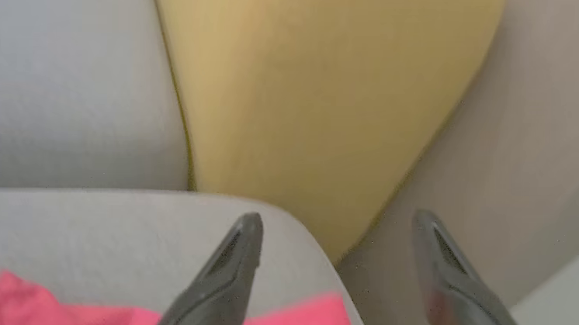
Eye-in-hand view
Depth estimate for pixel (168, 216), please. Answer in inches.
14.0
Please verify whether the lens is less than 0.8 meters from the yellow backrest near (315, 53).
yep
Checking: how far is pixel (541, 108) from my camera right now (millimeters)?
433
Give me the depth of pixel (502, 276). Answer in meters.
0.476
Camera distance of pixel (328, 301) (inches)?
12.3
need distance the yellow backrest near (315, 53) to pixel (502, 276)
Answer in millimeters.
378
